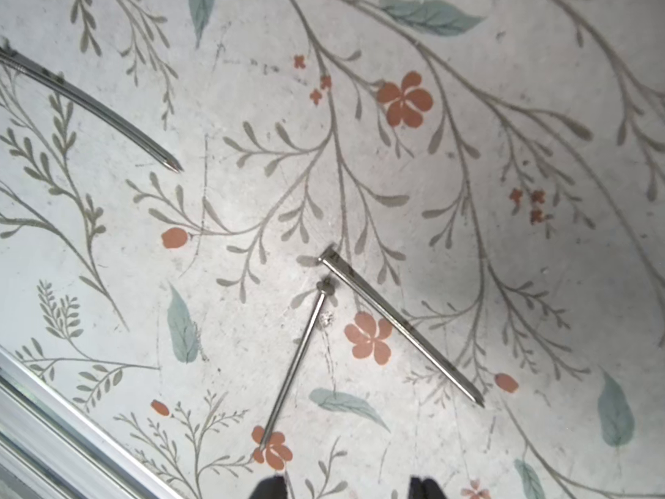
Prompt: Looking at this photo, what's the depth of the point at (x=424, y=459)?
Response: 15.1 centimetres

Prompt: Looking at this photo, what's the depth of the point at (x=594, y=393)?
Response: 13.1 centimetres

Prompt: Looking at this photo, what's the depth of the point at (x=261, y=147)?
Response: 13.8 centimetres

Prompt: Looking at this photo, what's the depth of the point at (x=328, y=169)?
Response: 13.4 centimetres

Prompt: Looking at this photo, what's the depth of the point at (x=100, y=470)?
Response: 19.1 centimetres

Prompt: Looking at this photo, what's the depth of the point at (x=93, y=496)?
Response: 19.6 centimetres

